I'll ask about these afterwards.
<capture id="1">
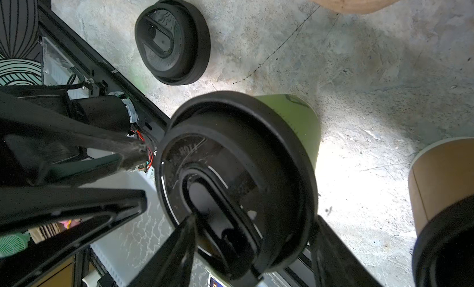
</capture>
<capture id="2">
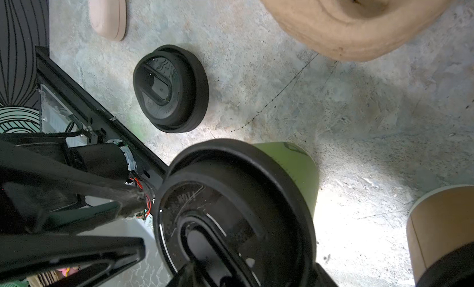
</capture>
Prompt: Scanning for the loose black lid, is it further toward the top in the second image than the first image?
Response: No

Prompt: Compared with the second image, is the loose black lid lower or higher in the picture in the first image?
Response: Higher

